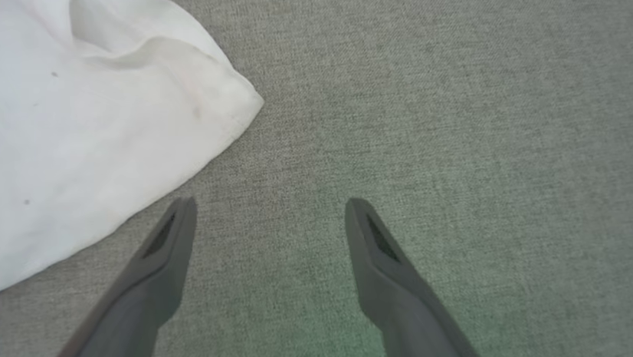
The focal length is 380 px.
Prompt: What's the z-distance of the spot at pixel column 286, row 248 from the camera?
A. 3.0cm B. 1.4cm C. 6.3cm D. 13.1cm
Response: D

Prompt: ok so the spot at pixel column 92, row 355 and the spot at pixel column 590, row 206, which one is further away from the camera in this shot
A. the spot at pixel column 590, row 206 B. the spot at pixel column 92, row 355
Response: A

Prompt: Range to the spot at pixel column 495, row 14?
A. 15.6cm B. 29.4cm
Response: A

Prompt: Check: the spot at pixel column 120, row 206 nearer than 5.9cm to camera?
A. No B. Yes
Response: A

